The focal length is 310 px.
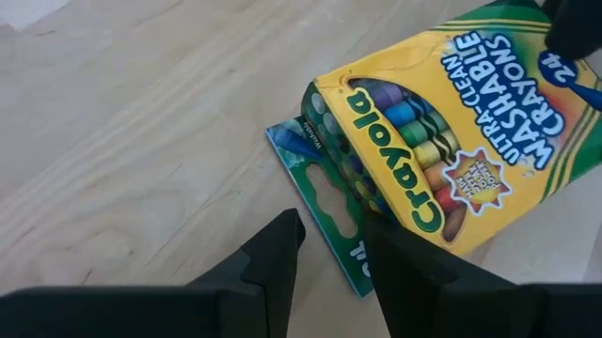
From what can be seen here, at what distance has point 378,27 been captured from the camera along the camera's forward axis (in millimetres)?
138

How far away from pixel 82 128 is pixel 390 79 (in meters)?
0.11

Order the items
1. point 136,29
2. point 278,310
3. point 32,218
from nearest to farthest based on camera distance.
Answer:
1. point 278,310
2. point 32,218
3. point 136,29

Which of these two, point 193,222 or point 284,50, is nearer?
point 193,222

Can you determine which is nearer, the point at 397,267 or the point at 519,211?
the point at 397,267

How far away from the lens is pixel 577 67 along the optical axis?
0.374 ft

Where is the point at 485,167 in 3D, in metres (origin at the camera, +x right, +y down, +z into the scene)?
(0.060, -0.001, 0.099)

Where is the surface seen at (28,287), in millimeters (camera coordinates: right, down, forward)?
(-81, 34, 89)

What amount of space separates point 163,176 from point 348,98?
0.223 feet

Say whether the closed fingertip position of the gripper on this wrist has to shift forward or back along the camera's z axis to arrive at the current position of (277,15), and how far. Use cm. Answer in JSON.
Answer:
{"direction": "forward", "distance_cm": 2.0}

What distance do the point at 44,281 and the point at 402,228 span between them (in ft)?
0.35

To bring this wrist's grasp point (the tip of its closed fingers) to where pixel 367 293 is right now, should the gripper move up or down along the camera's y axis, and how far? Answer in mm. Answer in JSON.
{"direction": "down", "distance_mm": 23}

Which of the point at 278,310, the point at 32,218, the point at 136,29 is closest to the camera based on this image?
the point at 278,310

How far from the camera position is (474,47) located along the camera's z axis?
0.363ft

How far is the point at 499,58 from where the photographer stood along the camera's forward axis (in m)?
0.11

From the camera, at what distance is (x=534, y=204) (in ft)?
0.33

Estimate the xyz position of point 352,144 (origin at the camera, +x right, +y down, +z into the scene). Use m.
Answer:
(0.015, -0.009, 0.095)

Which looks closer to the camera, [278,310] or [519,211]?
[278,310]

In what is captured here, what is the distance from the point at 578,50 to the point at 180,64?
14.7cm

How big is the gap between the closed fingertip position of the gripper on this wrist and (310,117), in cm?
3.9

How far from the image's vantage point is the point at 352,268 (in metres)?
0.10

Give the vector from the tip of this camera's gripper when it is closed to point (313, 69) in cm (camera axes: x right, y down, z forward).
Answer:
(-0.6, -6.1, 1.7)

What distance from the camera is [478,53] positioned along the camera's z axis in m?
0.11

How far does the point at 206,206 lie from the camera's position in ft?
0.34

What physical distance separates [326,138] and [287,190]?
0.077 ft

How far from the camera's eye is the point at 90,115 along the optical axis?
4.14 inches

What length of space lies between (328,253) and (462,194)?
1.88 inches
